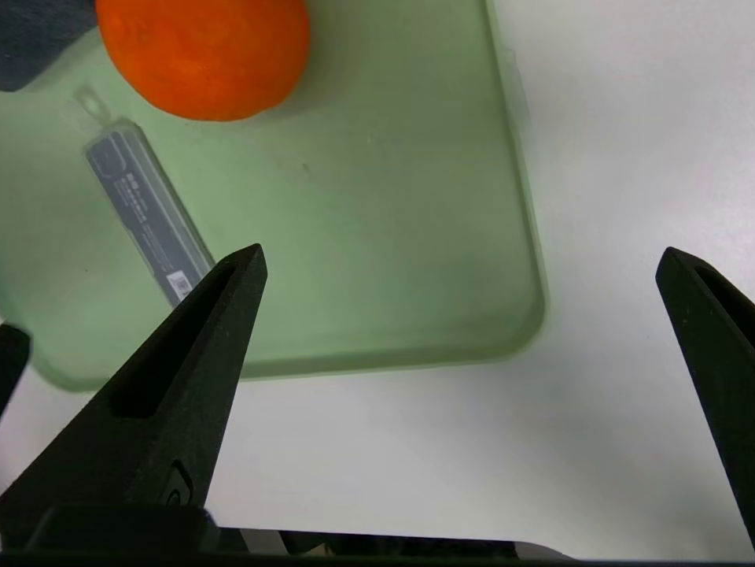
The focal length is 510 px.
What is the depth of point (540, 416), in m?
0.281
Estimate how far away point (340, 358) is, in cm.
30.2
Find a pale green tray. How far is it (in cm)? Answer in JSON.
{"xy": [367, 178], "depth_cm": 25.2}
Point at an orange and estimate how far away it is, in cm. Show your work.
Position in the image: (207, 53)
Opposite edges: (112, 60), (306, 60)
Size in pixels = 306 − 112 = 194 px
Actual size ≈ 7.1 cm
Depth = focal length × actual size ÷ size in pixels = 510 × 7.1 ÷ 194 = 18.7 cm
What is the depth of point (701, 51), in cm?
19.5
